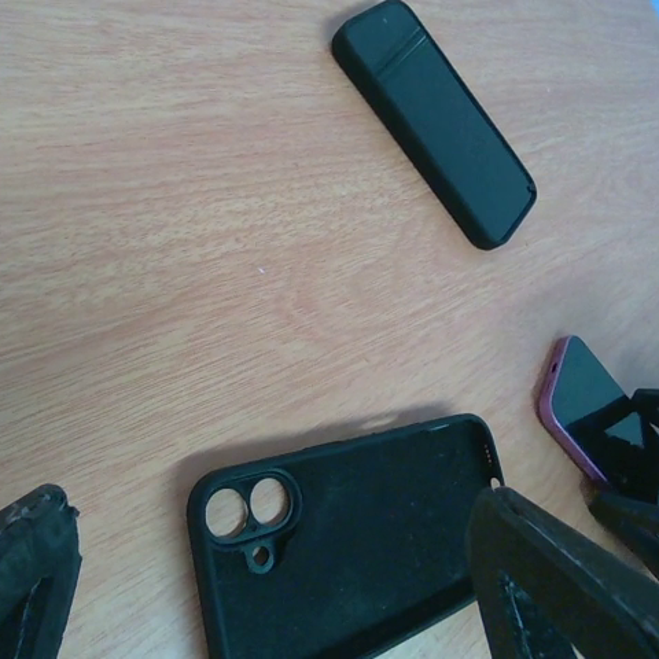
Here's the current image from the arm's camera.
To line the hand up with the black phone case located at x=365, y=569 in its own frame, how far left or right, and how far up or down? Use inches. right: 1.4 in, down: 4.1 in
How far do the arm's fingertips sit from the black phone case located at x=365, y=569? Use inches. ~5.3 in
